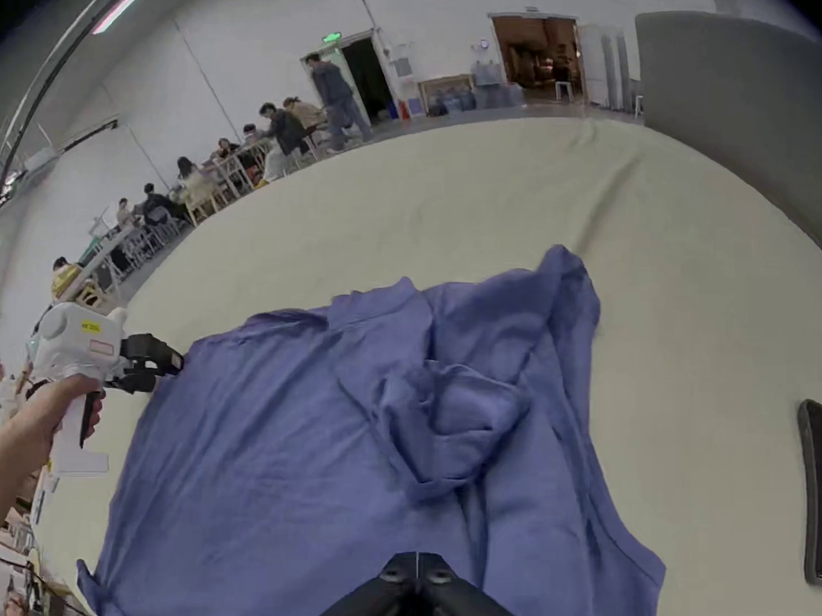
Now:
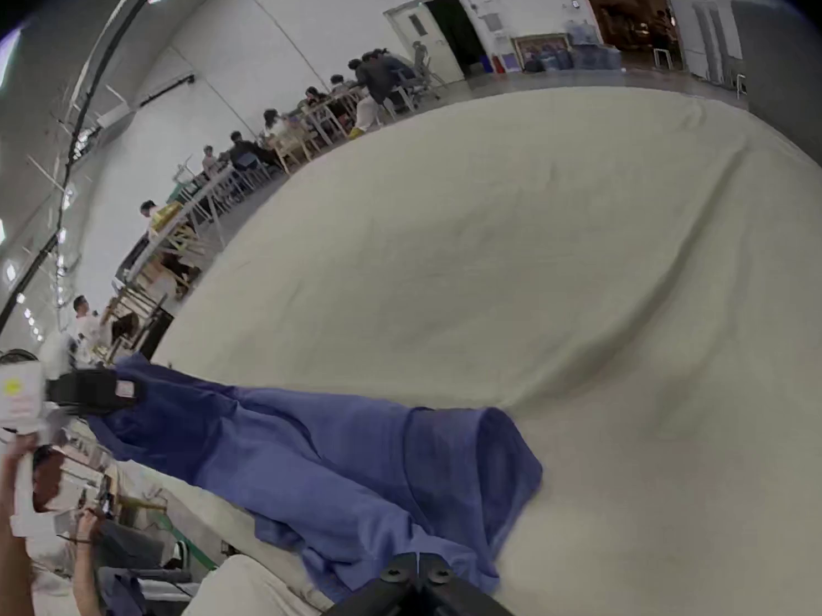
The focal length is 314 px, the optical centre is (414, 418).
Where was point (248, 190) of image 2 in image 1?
[159, 246]
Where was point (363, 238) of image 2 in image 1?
[223, 309]
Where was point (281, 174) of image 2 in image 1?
[189, 228]
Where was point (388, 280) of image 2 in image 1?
[235, 359]
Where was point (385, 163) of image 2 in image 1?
[263, 221]
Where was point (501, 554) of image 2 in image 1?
out of view
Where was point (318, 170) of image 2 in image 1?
[209, 229]
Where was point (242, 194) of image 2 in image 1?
[152, 250]
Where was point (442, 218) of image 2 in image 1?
[296, 281]
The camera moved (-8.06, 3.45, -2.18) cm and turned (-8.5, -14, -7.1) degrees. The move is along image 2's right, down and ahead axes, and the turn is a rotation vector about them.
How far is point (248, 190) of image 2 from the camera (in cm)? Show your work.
In image 1: (159, 246)
Lens distortion: too large to triangulate
Estimated depth ≈ 495.9 cm
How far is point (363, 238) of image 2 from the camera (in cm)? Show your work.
In image 1: (223, 309)
Lens distortion: too large to triangulate
Estimated depth ≈ 46.1 cm
